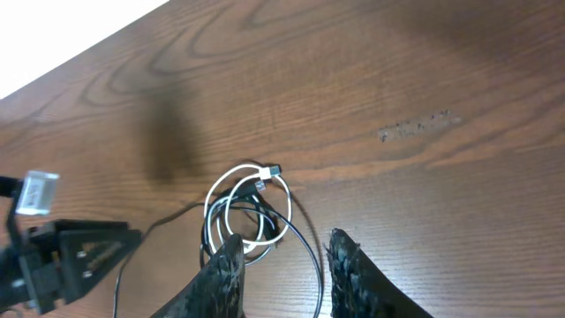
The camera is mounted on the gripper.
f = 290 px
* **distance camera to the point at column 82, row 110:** 0.577 meters
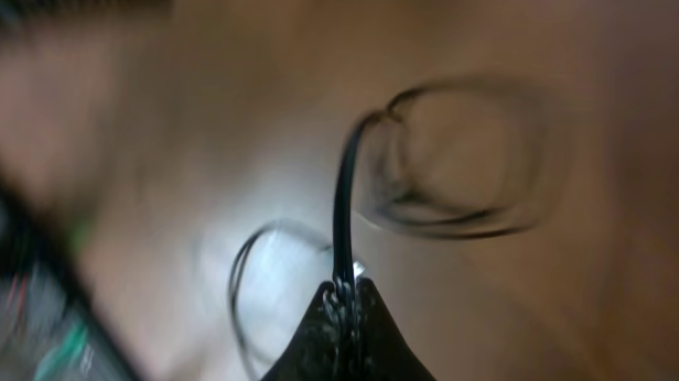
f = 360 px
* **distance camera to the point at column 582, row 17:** 0.342 meters
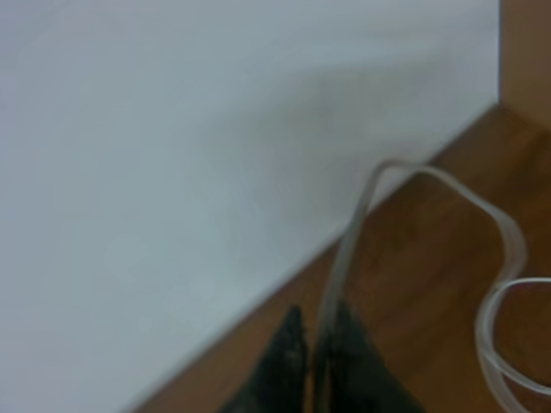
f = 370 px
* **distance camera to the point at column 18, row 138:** 0.226 meters
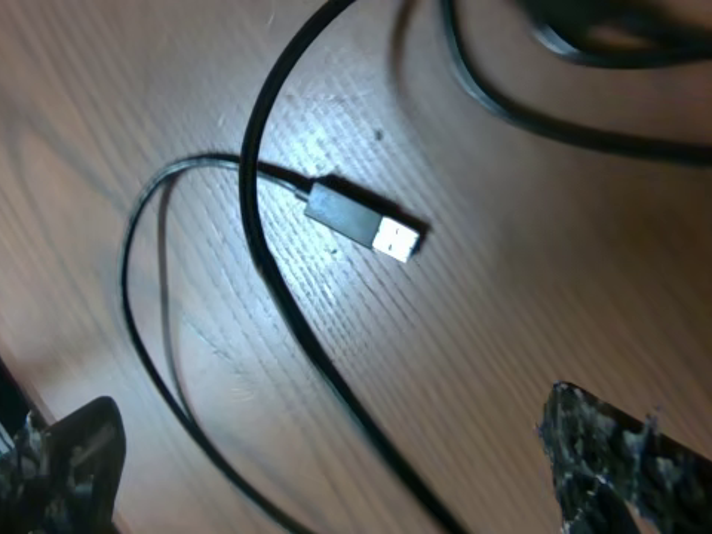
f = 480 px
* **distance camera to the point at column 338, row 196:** 0.166 meters
